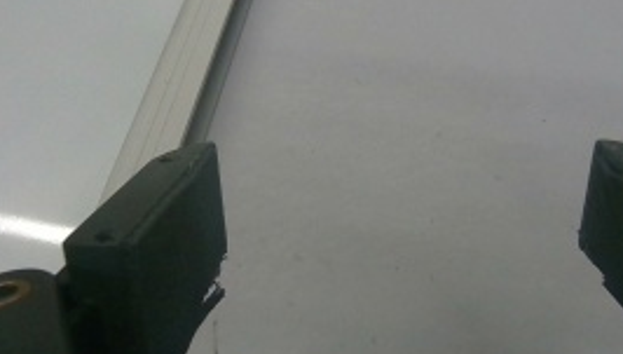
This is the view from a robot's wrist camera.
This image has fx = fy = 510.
(1) In terms of distance from the camera, by what margin does the spot at (x=488, y=62) exceed the spot at (x=467, y=343) (cm)?
Solution: 4.2 centimetres behind.
(2) quick check: the spot at (x=113, y=22) or the spot at (x=345, y=134) closer to cam?
Solution: Closer: the spot at (x=345, y=134)
(3) Roughly how far is the spot at (x=593, y=336) from the spot at (x=467, y=343) in the actual scene (cm)?
Solution: Best guess: 3.2 centimetres.
(4) I'm checking: the spot at (x=240, y=310) further than 5.7 centimetres from the camera?
Solution: Yes
(5) How far off is the spot at (x=593, y=336) from whoever took this picture (cm)?
Solution: I'd say 12.2 centimetres.
